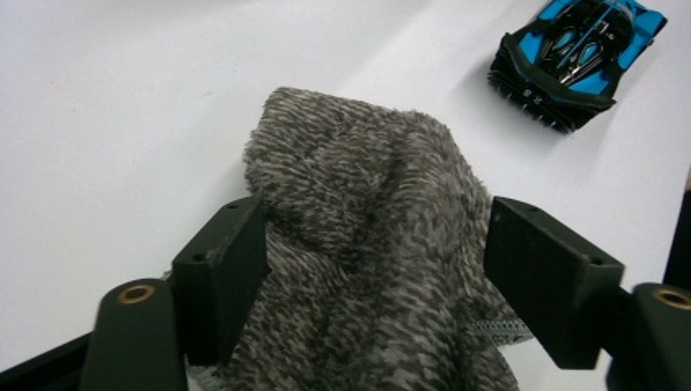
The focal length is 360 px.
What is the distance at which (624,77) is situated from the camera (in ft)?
0.778

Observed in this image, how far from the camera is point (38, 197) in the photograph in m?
0.171

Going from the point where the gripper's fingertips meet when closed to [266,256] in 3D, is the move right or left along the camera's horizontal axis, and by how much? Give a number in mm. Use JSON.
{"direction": "left", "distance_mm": 36}

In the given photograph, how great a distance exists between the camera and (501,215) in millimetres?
95

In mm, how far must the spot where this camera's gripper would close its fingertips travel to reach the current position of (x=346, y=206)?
21

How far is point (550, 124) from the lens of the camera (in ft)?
0.691

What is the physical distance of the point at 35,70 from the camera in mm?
203

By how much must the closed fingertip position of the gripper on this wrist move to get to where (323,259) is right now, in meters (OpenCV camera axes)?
(-0.018, 0.016, 0.015)

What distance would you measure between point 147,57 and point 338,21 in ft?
0.403

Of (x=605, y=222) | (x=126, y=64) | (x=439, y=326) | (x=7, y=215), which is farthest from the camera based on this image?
(x=126, y=64)

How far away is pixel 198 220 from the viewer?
171 mm

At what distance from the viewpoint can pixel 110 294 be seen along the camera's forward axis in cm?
6.4

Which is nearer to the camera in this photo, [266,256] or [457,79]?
[266,256]

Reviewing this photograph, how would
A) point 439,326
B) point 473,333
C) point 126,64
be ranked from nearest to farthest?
point 439,326 → point 473,333 → point 126,64

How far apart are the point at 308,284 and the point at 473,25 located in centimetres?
22.2

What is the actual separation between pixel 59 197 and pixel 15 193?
2.1 centimetres

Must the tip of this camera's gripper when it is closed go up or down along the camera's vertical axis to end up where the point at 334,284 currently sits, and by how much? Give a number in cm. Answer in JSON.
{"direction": "down", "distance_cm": 2.4}

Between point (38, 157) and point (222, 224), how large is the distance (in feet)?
0.542

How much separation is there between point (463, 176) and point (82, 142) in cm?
19.2

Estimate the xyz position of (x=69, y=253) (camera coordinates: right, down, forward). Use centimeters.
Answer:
(-12.6, 2.6, 16.0)

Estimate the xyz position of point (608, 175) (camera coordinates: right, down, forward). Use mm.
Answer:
(151, -12, 202)

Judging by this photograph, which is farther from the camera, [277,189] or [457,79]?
[457,79]

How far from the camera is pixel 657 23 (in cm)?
22.4

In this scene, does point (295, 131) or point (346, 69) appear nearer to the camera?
point (295, 131)

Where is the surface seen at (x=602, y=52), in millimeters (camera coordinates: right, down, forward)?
(149, -83, 203)

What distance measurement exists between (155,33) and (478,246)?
228 mm

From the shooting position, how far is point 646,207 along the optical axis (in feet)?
0.639
